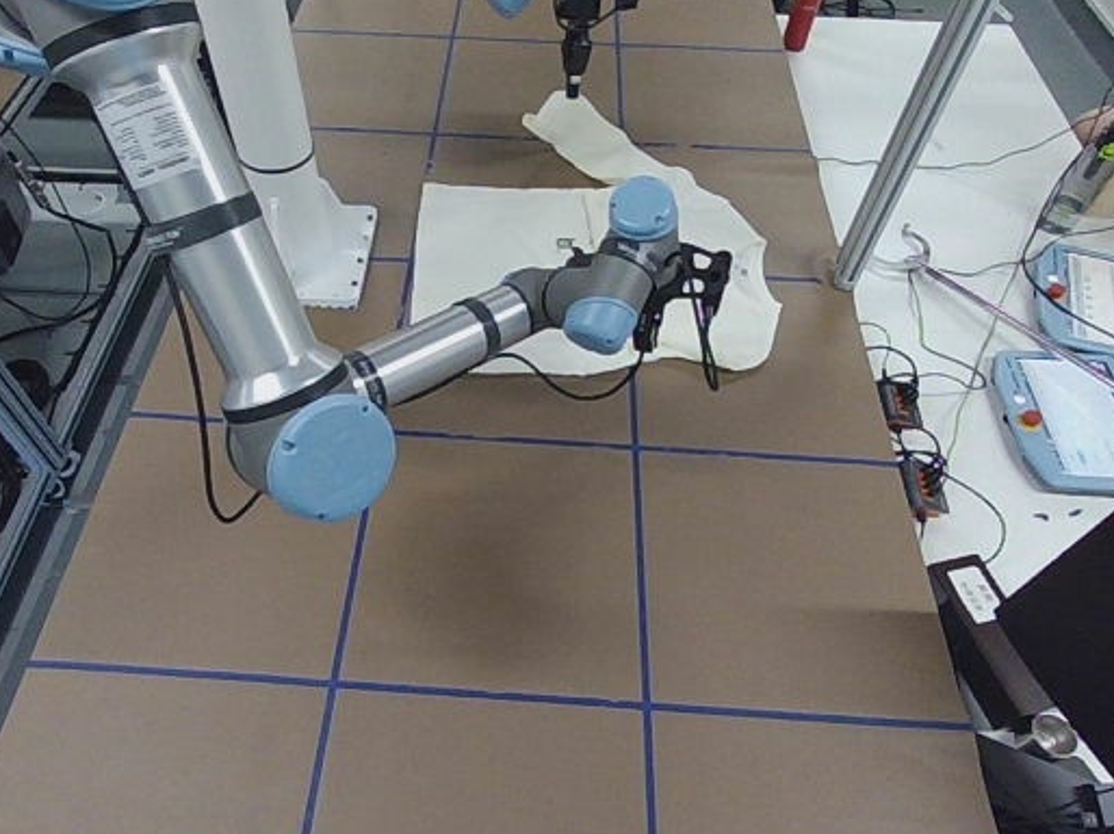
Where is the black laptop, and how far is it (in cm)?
(1084, 785), 101.3 cm
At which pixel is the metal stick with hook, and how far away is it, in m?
(924, 261), 1.637 m
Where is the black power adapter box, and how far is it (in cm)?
(969, 603), 112.8 cm
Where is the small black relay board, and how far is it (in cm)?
(900, 399), 138.1 cm
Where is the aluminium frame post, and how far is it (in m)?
(956, 48), 1.072 m
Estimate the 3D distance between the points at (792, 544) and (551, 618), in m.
0.369
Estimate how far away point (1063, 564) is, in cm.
89.7
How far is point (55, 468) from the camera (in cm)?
213.5
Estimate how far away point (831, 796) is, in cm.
94.9
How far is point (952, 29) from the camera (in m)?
1.073
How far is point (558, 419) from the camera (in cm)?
127.4
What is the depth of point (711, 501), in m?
1.187
